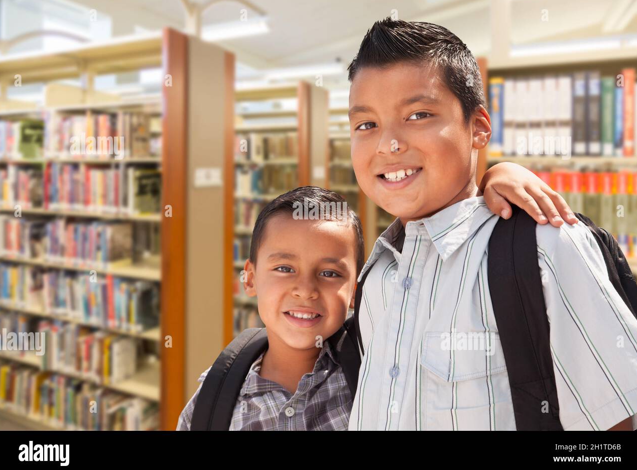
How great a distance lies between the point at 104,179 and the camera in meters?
2.89

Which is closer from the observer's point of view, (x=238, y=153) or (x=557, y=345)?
(x=557, y=345)

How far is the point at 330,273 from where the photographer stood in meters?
0.80

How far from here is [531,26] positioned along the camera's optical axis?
839 centimetres

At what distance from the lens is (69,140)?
3085 mm

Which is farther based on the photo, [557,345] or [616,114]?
[616,114]

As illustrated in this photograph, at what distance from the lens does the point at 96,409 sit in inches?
116

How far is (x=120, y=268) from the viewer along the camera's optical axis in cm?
291

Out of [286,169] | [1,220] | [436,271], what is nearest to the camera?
[436,271]

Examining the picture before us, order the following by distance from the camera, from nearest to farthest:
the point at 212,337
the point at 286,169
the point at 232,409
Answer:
the point at 232,409 < the point at 212,337 < the point at 286,169

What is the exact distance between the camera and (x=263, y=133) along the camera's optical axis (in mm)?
4623

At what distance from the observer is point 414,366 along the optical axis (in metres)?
0.62

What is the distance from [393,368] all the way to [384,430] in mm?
79

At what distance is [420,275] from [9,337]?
4.09 meters

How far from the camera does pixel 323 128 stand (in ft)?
13.8

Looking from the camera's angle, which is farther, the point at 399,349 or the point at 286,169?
the point at 286,169

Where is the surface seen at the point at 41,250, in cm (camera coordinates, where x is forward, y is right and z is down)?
(330, -193, 11)

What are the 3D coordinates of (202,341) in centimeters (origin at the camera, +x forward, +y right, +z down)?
(270, -66, 61)

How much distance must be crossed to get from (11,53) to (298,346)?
5.92 meters

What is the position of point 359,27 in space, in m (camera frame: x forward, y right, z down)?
(7.79, 0.68, -3.41)

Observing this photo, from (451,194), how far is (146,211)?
2.46 m

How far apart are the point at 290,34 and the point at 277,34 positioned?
0.75 ft

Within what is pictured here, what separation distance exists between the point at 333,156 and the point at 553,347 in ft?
16.0
